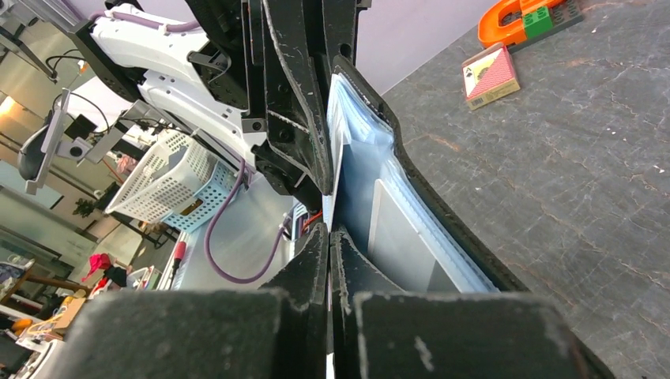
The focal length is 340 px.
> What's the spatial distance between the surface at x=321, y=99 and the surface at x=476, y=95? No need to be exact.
About 356 millimetres.
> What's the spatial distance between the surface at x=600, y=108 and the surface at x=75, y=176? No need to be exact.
About 5442 millimetres.
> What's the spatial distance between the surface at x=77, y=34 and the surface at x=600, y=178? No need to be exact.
About 577 millimetres.
